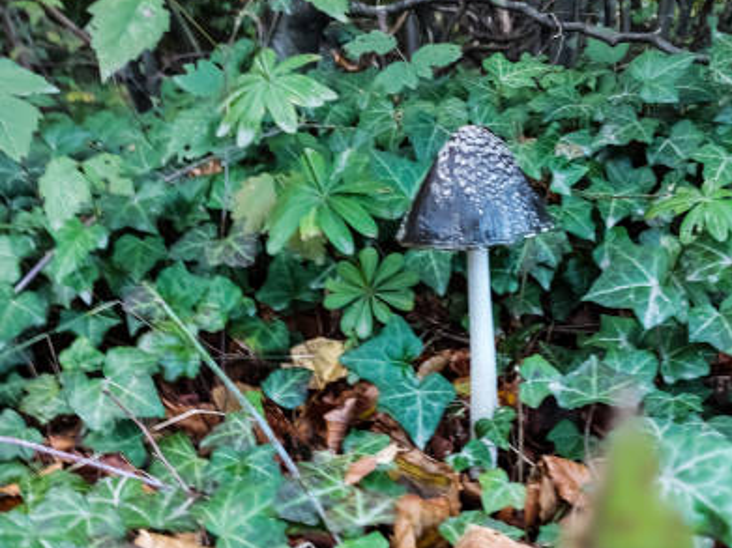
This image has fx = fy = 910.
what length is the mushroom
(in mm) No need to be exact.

Approximately 155 millimeters.

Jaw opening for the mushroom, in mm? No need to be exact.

It's about 79 millimeters across.

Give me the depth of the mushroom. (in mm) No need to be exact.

Somewhere near 461 millimeters.

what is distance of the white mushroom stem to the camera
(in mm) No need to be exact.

That's 521 millimeters.

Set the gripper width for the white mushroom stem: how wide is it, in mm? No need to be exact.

Something like 14 millimeters.

